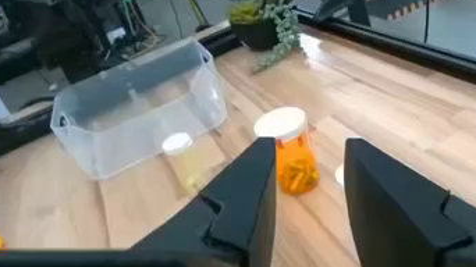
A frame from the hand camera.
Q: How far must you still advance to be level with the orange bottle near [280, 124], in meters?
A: 0.254 m
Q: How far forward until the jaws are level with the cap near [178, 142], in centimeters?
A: 31.3 cm
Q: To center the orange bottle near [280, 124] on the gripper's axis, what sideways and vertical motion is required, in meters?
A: Left: 0.005 m, then down: 0.118 m
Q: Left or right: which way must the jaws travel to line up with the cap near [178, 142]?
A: Left
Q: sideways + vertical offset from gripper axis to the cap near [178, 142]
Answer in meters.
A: Left: 0.108 m, then down: 0.168 m
